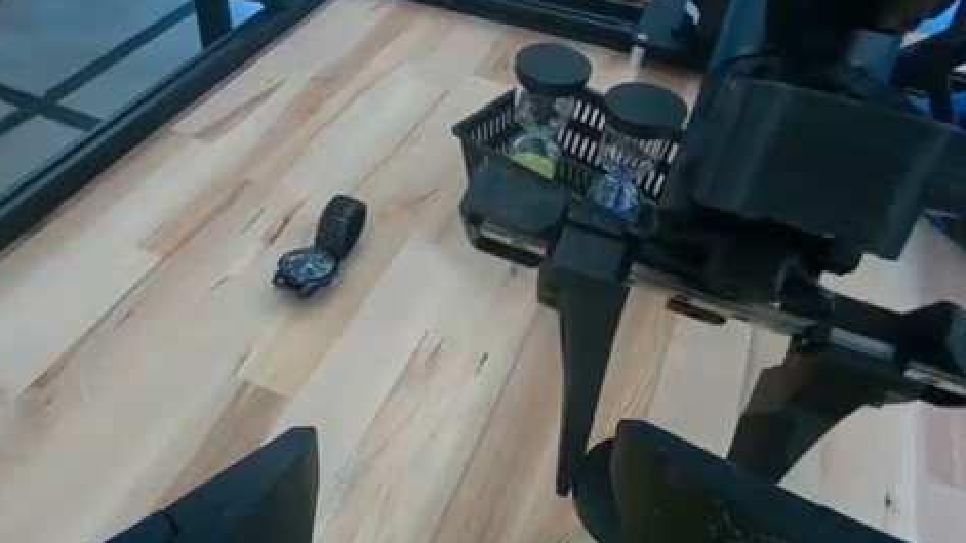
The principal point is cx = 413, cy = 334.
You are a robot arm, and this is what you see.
What are the camera-frame x, y, z coordinates of the black lid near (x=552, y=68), in millimeters? The axes are x right, y down, z forward.
Answer: (83, -158, 393)
